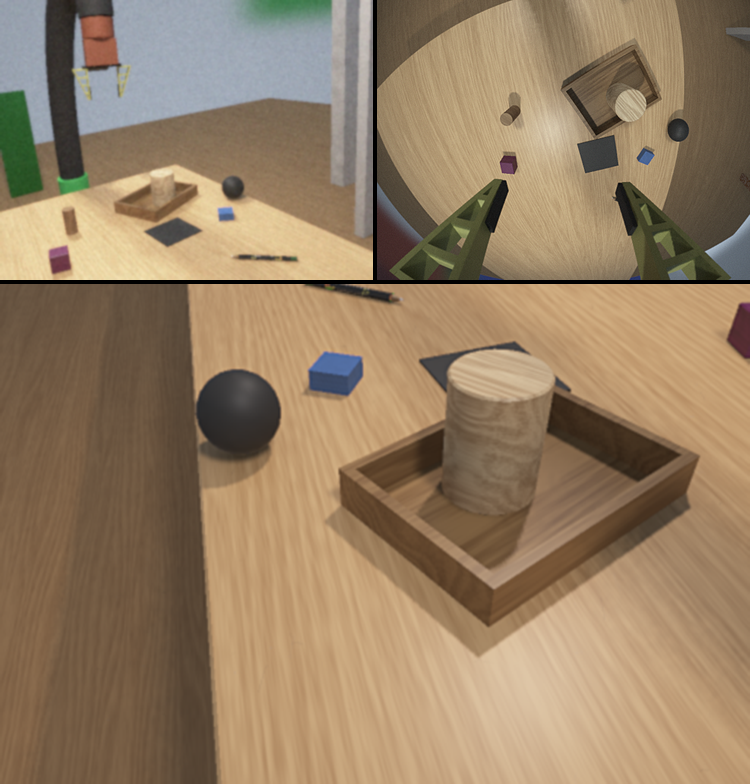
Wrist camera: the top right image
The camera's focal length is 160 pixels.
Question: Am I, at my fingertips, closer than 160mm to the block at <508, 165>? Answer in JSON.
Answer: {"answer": false}

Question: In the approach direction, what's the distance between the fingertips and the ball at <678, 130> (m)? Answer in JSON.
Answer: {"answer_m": 0.223}

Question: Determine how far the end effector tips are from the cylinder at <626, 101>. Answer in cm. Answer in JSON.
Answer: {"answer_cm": 22.0}

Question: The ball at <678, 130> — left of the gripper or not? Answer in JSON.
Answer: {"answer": false}

